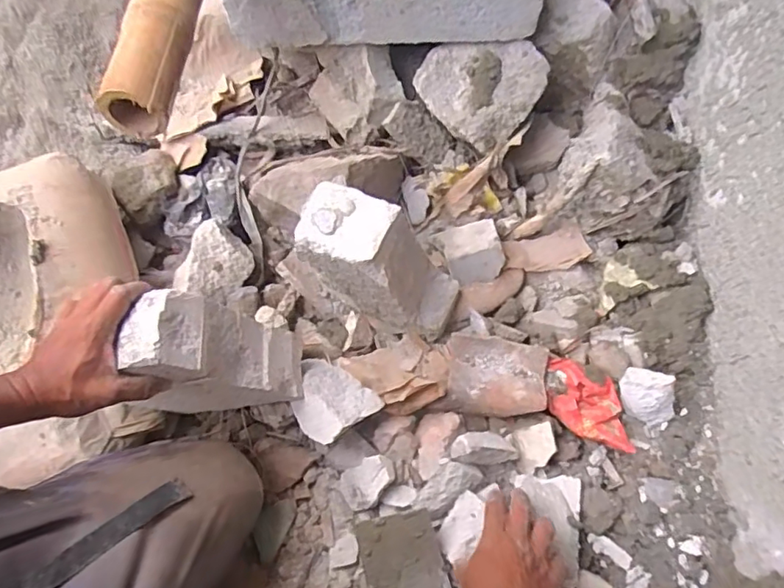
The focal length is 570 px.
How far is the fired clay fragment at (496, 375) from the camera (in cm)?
69.5
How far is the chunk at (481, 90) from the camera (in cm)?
80.2
